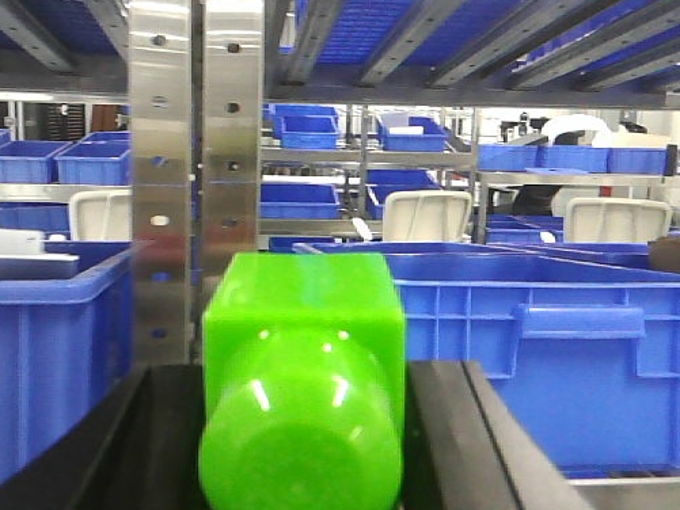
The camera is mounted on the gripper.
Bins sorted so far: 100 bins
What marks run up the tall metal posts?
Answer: The posts have round holes spaced along them.
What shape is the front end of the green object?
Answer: Its front end is round, like a cylinder.
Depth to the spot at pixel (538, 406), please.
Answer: The z-distance from the camera to the spot at pixel (538, 406) is 22.6 inches.
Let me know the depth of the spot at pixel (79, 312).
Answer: In camera coordinates, the spot at pixel (79, 312) has a depth of 17.9 inches.
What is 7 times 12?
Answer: It's 84.
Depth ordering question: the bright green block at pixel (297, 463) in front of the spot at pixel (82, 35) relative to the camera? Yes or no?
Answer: Yes
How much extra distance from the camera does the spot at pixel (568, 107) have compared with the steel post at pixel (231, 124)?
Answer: The spot at pixel (568, 107) sits deeper in the scene than the steel post at pixel (231, 124), by 35.1 inches.
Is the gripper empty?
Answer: No, there is a green object between its fingers.
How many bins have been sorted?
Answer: 100 bins have been sorted so far.
